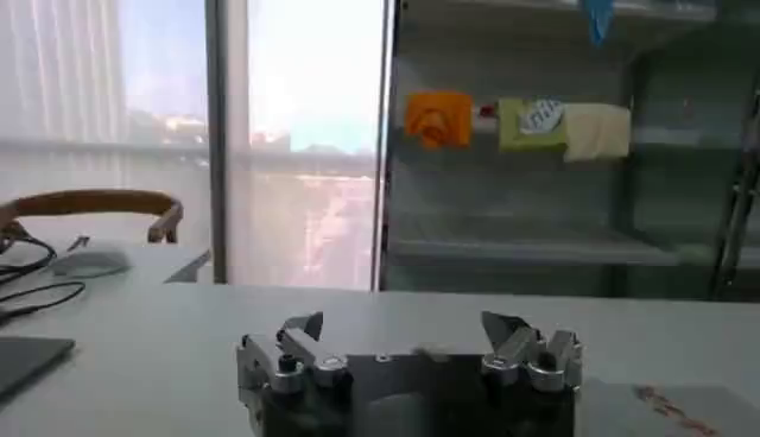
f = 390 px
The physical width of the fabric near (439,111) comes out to 18.1 cm.
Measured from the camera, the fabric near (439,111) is 107.3 cm away.
